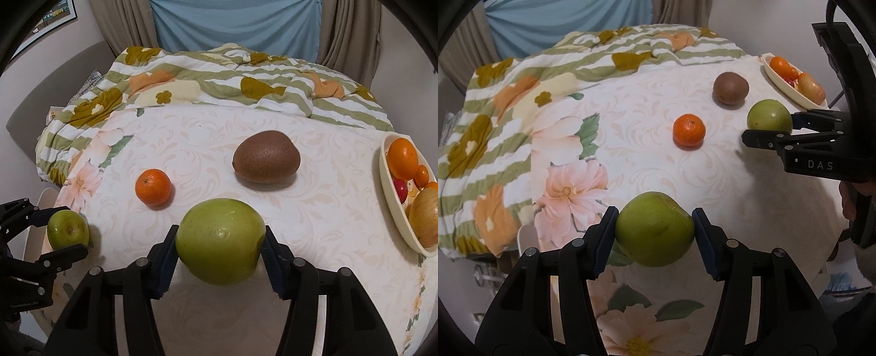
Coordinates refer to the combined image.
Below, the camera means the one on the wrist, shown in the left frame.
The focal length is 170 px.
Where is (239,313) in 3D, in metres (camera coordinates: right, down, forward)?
(0.017, 0.101, 0.106)

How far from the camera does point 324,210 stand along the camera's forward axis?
140 mm

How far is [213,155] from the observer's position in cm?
18.6

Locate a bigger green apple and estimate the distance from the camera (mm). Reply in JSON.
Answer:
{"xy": [220, 238], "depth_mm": 78}

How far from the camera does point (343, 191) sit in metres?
0.147

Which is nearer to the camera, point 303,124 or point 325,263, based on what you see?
point 325,263

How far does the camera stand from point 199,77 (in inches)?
25.01

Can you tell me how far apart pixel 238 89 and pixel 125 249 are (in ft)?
1.958

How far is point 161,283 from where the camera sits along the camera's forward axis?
6.6cm

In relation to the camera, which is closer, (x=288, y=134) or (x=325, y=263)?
(x=325, y=263)

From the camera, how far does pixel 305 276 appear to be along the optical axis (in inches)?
2.40

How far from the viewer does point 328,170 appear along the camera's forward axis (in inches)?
6.37

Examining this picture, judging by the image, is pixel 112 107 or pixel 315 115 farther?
pixel 112 107

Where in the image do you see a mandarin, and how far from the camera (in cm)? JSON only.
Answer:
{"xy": [153, 186], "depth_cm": 14.3}

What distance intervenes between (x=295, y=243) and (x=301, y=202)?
41 mm

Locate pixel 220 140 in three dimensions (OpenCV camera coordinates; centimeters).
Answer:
(0.2, -5.6, 19.7)

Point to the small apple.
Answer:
(68,228)

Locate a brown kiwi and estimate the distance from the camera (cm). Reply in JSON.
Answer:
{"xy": [267, 160], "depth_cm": 13.6}

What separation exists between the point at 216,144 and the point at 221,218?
0.424 ft

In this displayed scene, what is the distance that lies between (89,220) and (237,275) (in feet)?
0.621

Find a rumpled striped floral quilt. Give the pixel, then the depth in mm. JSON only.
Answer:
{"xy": [219, 80], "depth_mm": 585}

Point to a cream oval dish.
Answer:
(394,208)

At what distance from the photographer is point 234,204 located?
90mm
